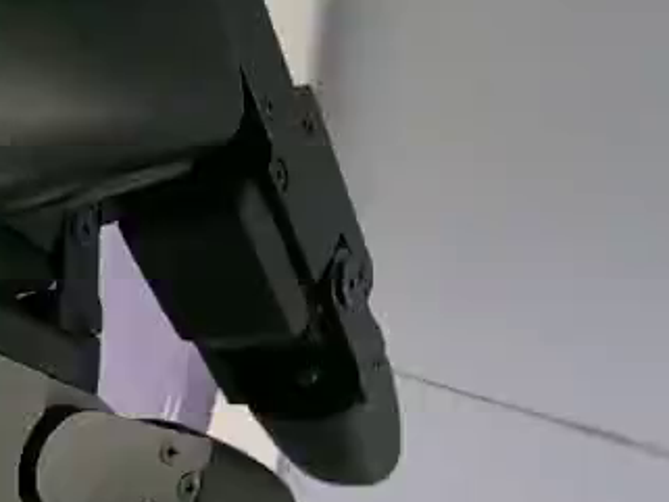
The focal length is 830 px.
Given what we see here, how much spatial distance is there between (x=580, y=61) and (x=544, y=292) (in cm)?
14.6

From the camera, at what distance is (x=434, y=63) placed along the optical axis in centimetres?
54.5

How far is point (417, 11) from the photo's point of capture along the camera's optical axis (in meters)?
0.54

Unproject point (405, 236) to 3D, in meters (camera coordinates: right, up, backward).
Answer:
(0.048, 0.009, -0.581)

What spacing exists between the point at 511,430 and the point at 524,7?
0.28m

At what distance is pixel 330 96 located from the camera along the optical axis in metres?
0.57

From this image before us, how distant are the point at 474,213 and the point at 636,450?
0.649 ft

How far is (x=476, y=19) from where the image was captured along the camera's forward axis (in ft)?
1.74

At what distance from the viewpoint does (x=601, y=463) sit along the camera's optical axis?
0.58 m

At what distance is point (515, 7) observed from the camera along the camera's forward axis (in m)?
0.52

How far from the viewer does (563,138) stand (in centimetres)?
53.5

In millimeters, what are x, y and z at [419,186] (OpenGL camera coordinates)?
(56, 42, -569)

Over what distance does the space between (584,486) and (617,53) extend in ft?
0.96

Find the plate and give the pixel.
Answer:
[153, 384]

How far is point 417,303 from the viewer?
59.1 centimetres
